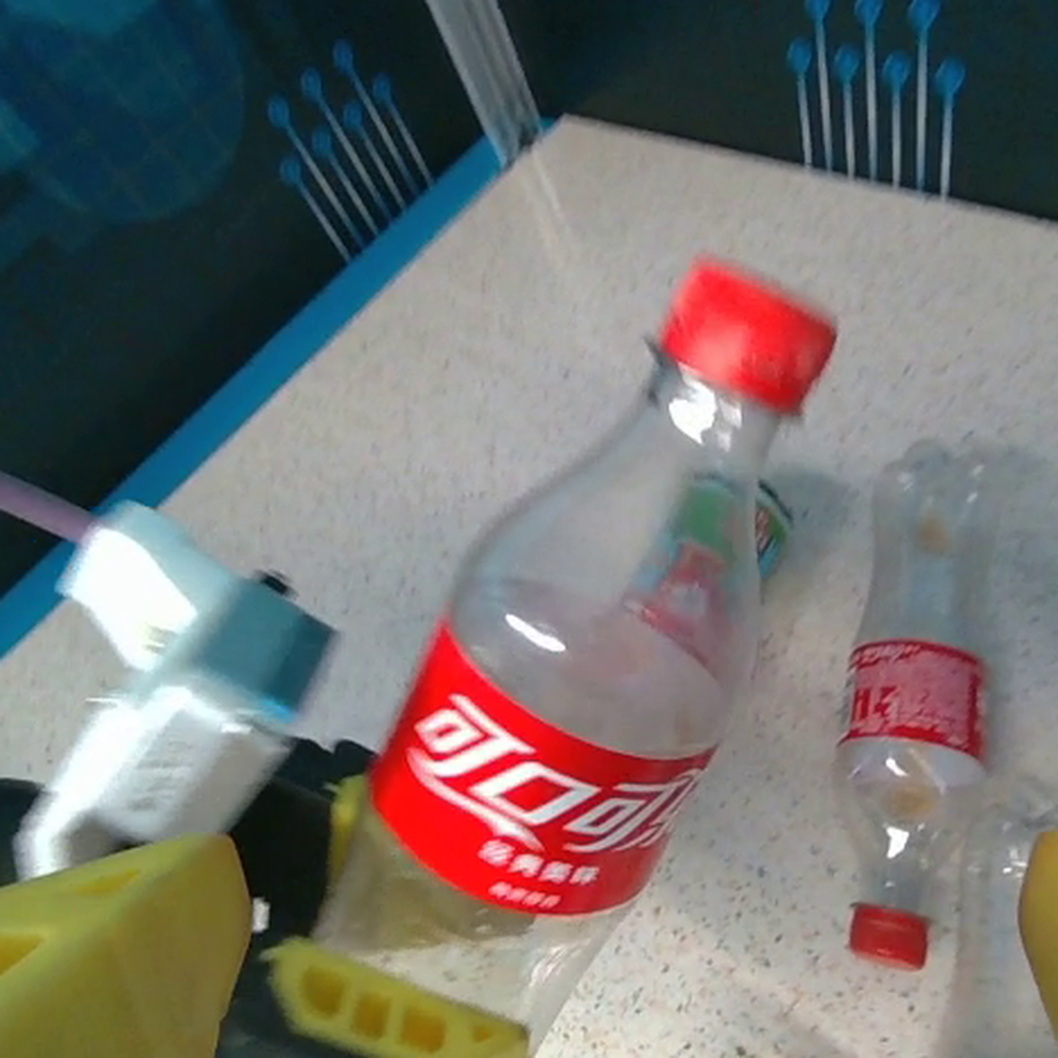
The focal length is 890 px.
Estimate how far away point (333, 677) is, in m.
0.54
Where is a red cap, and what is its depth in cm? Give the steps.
Location: (738, 333)
Edges: (675, 301), (819, 372)
Size in pixels = √((819 − 675)² + (372 − 301)²) = 161 px
Actual size ≈ 2.9 cm
Depth = focal length × actual size / size in pixels = 890 × 2.9 / 161 = 16.0 cm
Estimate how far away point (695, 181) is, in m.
0.70
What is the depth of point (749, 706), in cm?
45.4
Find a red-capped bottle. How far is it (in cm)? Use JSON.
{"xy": [582, 677], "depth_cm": 16.3}
